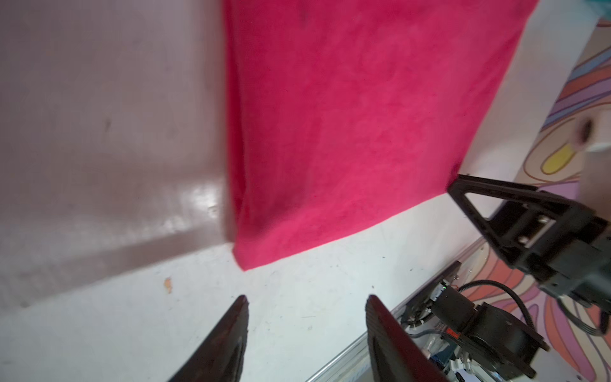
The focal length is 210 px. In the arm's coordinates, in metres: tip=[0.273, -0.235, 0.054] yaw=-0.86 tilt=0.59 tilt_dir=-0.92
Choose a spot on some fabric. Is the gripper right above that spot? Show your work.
Fabric: pixel (363, 85)
Going straight down, the gripper lands at: (266, 253)
Offset right in the image ≈ 0.051 m
Offset up in the image ≈ 0.082 m
Image right, in the arm's axes = (cos(yaw), sin(yaw)) = (cos(-0.86), sin(-0.86)) = (0.652, -0.758)
Image up, in the arm's axes = (-sin(yaw), cos(yaw)) = (0.758, 0.652)
Move = offset right × image right + offset up × image up = 0.051 × (0.652, -0.758) + 0.082 × (0.758, 0.652) = (0.095, 0.015) m
Target = tip + move = (0.273, -0.235) + (0.095, 0.015) = (0.368, -0.220) m
Length of the move = √(0.095² + 0.015²) = 0.096 m
Lined up (within 0.02 m)? 0.096 ≥ 0.02, so no
